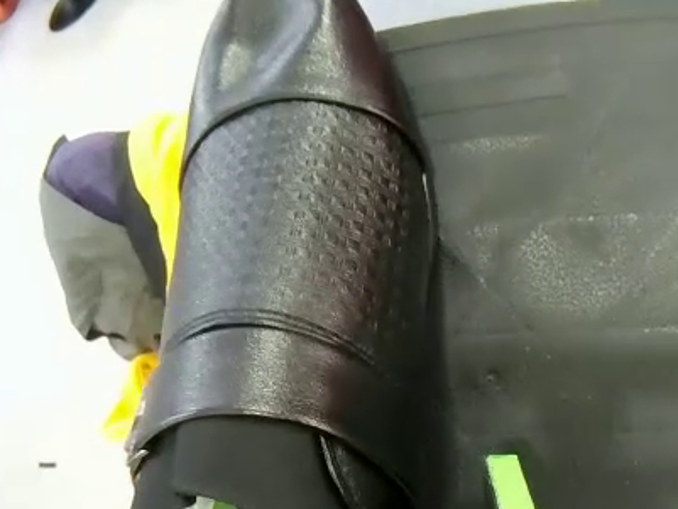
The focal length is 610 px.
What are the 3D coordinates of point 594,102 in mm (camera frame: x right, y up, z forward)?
(81, 51, 182)

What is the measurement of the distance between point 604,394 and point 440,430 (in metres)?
0.056

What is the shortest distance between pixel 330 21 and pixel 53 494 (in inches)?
69.78

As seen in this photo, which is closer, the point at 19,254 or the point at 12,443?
the point at 12,443

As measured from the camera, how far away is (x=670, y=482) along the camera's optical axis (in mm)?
161

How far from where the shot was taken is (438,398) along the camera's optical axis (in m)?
0.197

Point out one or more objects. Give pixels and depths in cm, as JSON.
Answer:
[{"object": "stand", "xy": [614, 278], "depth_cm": 17.6}, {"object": "placed shoe", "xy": [298, 246], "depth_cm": 14.8}]

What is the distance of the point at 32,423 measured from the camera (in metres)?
1.679

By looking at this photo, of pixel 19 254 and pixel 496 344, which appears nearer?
pixel 496 344

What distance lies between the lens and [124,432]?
0.826 m

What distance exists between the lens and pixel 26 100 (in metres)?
2.313

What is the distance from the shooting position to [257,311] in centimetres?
13.7

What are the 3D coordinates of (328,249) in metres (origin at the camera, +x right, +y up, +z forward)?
(-0.002, 0.001, 0.150)

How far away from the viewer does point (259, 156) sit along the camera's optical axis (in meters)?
0.164

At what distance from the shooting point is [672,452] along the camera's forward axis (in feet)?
0.532

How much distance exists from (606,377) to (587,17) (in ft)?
0.389

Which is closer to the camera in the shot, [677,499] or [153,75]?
[677,499]

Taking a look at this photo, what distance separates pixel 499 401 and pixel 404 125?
9.2cm
